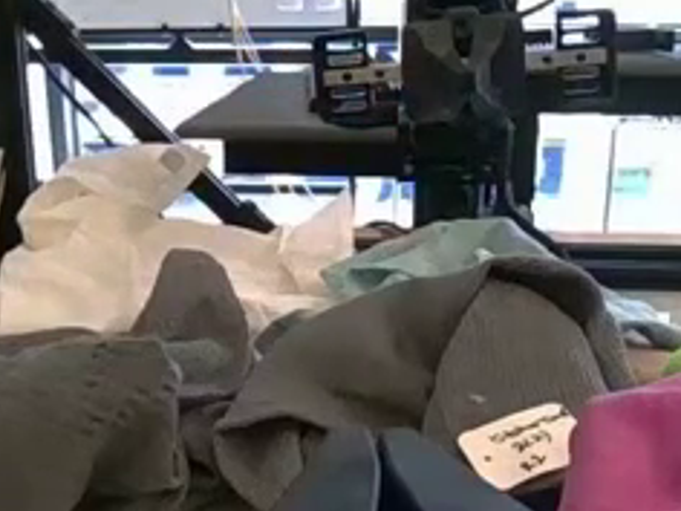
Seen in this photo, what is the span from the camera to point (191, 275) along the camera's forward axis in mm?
549

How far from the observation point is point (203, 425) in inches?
16.85

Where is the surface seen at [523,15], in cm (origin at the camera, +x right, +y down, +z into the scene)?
(10.9, -14.3, 58.1)

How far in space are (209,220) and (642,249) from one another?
0.366 metres

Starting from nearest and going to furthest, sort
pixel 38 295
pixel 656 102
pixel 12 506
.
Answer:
1. pixel 12 506
2. pixel 38 295
3. pixel 656 102

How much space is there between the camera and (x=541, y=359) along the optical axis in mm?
431

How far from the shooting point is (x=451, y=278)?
47.5 cm

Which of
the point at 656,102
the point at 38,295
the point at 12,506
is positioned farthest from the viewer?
the point at 656,102

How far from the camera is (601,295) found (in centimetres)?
46.1

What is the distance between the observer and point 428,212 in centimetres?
74.9

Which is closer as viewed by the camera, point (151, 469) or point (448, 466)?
point (448, 466)

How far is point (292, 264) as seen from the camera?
0.706m

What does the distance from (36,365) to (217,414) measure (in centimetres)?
9.1

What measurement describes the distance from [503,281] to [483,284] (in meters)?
0.011

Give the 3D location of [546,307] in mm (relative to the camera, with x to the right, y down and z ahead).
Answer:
(98, 26, 457)

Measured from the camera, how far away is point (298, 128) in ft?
3.691

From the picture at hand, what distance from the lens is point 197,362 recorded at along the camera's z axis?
48.0 cm

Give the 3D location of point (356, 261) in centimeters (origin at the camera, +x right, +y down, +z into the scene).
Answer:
(1.0, 0.5, 66.7)

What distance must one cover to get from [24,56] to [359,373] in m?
0.440

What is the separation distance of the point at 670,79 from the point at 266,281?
24.49 inches

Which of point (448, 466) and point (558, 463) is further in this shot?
point (558, 463)

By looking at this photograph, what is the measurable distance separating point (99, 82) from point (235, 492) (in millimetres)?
446

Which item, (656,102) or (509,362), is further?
(656,102)
